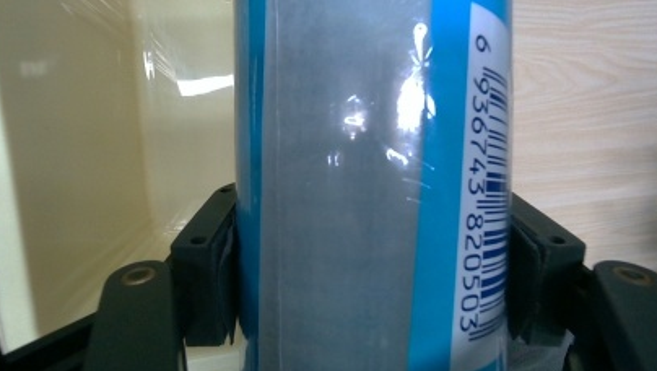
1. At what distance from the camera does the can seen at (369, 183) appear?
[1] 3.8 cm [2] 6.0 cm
2
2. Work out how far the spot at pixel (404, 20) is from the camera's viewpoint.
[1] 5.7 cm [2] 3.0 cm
1
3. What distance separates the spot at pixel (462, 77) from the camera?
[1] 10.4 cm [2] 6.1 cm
2
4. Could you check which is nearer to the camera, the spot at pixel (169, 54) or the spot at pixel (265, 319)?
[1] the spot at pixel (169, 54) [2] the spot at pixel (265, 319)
2
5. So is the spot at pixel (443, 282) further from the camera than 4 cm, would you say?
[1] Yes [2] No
1
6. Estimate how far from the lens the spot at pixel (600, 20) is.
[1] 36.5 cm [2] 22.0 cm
1
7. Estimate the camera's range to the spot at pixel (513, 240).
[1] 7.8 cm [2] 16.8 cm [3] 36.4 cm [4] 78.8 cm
1
